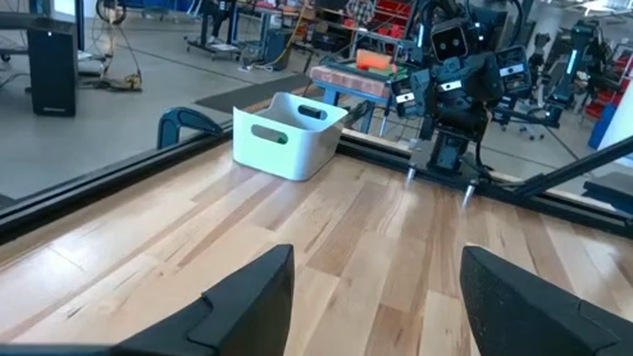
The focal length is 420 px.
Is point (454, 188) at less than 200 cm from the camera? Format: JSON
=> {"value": true}
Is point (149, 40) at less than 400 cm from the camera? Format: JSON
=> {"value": false}
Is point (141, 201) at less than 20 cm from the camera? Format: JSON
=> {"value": false}
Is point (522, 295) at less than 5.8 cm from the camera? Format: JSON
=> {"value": false}
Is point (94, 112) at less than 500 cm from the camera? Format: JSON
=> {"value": true}
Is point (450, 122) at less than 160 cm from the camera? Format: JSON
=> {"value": true}
